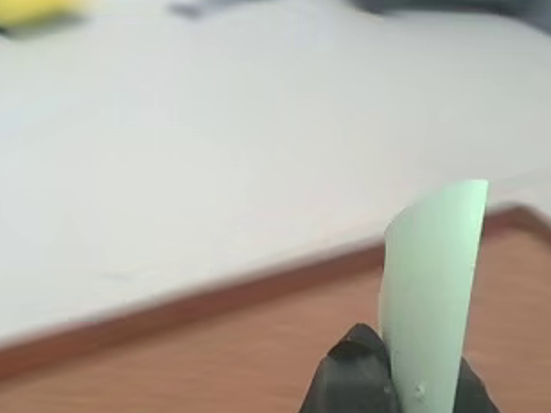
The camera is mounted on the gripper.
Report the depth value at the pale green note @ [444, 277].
76 millimetres
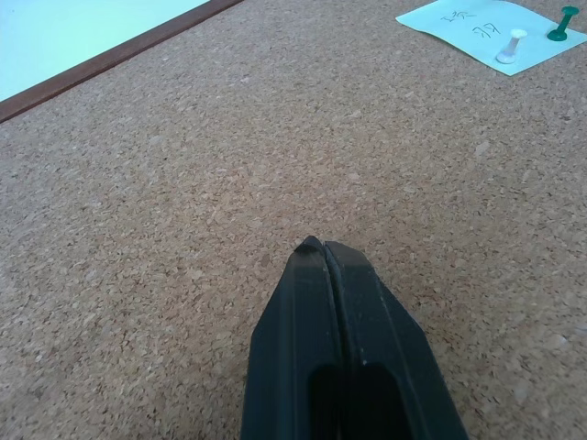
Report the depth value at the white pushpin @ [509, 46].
155 millimetres
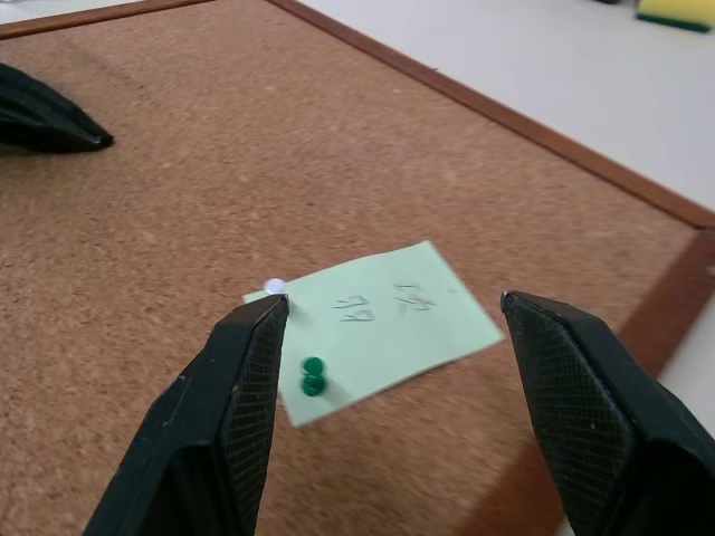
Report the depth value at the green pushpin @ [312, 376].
126 millimetres
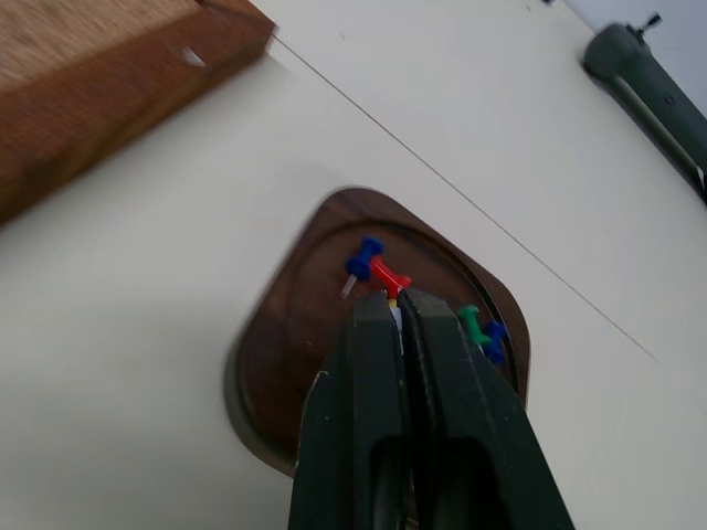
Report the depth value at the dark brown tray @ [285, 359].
119 millimetres
